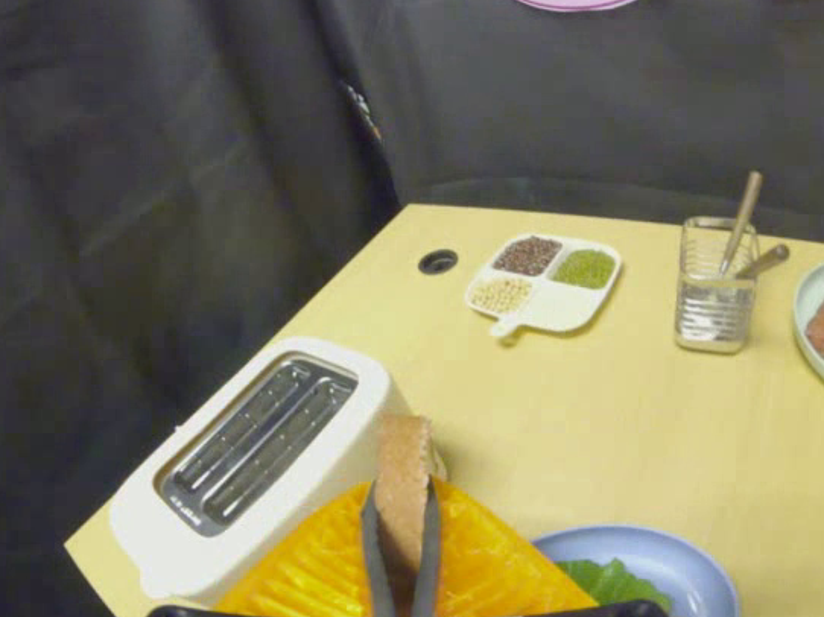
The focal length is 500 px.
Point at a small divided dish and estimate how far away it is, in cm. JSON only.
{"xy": [526, 300], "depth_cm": 52.4}
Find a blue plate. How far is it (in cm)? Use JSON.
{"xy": [662, 558], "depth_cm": 26.2}
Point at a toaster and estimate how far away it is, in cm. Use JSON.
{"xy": [269, 452], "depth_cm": 27.4}
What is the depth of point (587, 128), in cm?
67.2
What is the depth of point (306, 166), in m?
0.78
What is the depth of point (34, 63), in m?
0.42
